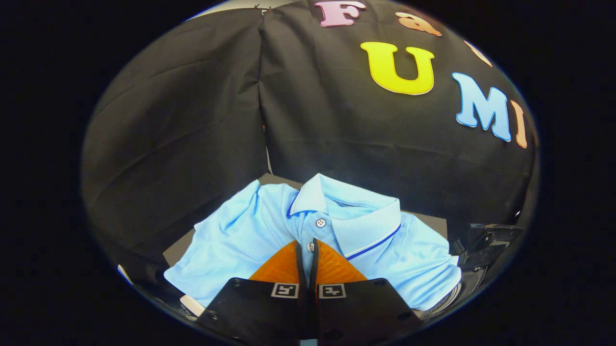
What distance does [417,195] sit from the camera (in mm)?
685

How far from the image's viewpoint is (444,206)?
0.63 metres

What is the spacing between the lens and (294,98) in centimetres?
59.3

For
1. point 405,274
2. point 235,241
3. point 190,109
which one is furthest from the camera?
point 190,109

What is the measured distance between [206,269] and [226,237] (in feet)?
0.21

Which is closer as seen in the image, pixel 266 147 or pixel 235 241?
pixel 235 241

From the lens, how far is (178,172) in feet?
1.50

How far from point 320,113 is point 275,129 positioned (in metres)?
0.22

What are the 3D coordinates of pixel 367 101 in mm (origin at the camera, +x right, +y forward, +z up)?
(231, 555, 378)

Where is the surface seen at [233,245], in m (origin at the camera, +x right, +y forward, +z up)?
(-0.105, 0.172, -0.100)

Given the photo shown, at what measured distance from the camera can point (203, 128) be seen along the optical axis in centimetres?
47.9

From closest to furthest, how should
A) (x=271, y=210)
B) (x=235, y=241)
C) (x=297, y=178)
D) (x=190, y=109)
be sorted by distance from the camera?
1. (x=235, y=241)
2. (x=271, y=210)
3. (x=190, y=109)
4. (x=297, y=178)

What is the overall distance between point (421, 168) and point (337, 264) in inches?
28.34

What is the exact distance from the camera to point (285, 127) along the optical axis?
66.5 cm

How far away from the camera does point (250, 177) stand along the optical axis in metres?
0.71

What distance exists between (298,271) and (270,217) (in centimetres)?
13.6

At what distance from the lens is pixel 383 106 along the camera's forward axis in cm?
54.6

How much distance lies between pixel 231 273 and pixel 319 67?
30.66 inches

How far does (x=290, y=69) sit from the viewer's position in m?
0.51

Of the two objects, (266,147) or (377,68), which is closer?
(377,68)

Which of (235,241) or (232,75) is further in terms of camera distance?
(232,75)

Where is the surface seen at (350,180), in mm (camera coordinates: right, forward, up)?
(189, 784, -7)

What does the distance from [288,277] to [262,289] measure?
0.079 feet
